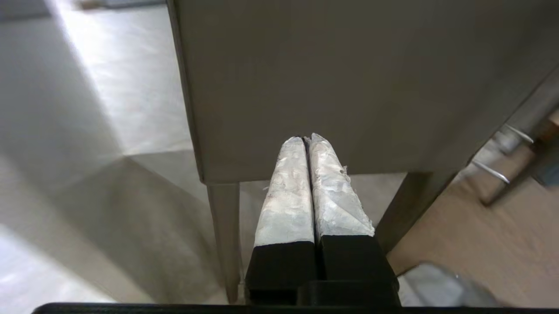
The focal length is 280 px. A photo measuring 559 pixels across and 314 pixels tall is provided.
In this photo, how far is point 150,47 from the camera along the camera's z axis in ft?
4.769

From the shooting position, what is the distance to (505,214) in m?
1.043

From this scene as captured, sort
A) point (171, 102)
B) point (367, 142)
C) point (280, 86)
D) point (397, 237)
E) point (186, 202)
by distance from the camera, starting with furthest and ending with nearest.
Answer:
1. point (171, 102)
2. point (186, 202)
3. point (397, 237)
4. point (367, 142)
5. point (280, 86)

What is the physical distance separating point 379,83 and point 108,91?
1.299m

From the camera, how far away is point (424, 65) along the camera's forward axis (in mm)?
248

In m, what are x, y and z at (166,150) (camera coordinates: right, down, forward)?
(-0.421, -0.039, 1.057)

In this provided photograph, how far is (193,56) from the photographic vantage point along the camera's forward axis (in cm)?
21.0

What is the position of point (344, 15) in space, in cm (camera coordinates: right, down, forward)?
(4.7, -10.4, 20.4)

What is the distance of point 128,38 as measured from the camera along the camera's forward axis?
1.483 metres

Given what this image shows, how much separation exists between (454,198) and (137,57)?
1.545 m

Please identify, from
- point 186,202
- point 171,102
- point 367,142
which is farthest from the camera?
point 171,102

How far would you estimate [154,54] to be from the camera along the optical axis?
1422 millimetres

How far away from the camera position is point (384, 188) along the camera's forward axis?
41.64 inches

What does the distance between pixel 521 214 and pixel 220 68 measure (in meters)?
1.290

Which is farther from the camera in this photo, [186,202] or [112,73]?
[112,73]

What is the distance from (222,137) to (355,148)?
5.82 inches

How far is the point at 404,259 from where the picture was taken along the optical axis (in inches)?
34.91

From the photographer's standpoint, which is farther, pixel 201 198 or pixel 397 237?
pixel 201 198

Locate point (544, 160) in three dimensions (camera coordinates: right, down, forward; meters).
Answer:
(0.761, 0.000, 0.804)

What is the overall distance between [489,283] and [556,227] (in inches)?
16.56

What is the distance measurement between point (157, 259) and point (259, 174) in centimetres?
62.7

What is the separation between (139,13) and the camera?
63.04 inches

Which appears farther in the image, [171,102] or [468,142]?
[171,102]
